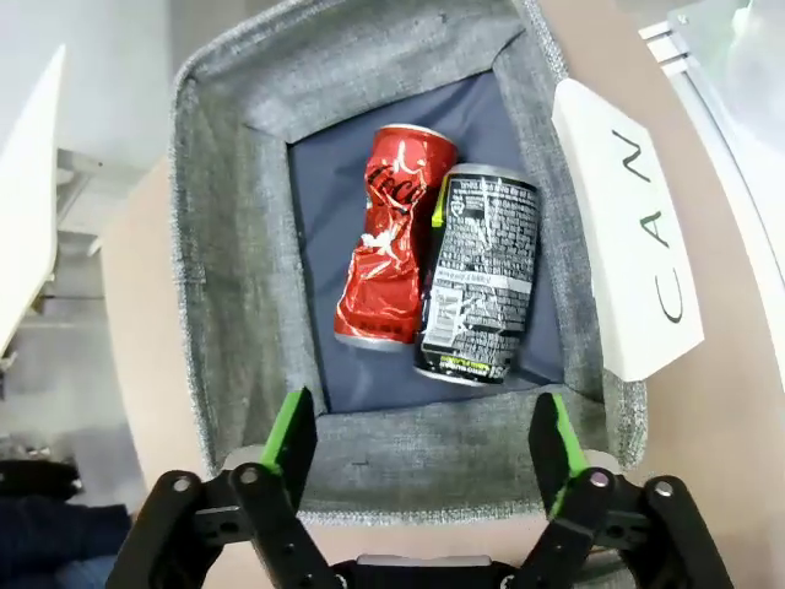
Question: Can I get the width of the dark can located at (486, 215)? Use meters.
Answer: 0.055 m

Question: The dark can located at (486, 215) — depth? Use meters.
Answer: 0.222 m

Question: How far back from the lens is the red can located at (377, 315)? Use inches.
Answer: 9.2 in

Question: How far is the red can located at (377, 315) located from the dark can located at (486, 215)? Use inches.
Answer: 3.0 in

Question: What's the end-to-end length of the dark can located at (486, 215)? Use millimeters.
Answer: 114 mm

